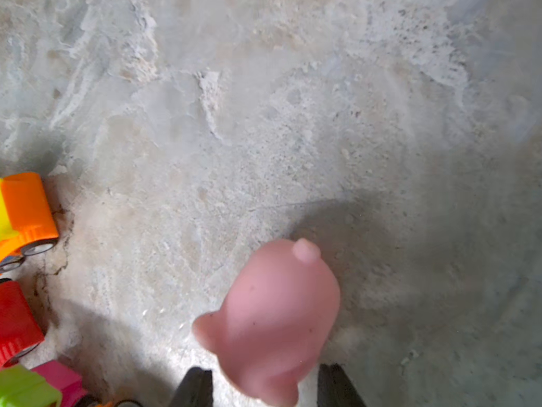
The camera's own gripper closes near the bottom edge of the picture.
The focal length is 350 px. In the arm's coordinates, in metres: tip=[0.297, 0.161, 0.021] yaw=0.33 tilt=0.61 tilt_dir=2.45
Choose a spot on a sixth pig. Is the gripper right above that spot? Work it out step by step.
Sixth pig: at (276, 319)
Spot straight below the gripper: (259, 383)
Error right in the image ≈ 0.006 m
Error up in the image ≈ 0.018 m
Image right, in the arm's axes = (cos(yaw), sin(yaw)) = (cos(0.33), sin(0.33)) = (0.946, 0.324)
Image up, in the arm's axes = (-sin(yaw), cos(yaw)) = (-0.324, 0.946)
Move = error right × image right + error up × image up = 0.006 × (0.946, 0.324) + 0.018 × (-0.324, 0.946) = (0.000, 0.019) m
Goal = tip + move = (0.297, 0.161) + (0.000, 0.019) = (0.297, 0.180) m
Distance to move = √(0.000² + 0.019²) = 0.019 m
Lined up (within 0.02 m)? 0.019 < 0.02, so yes
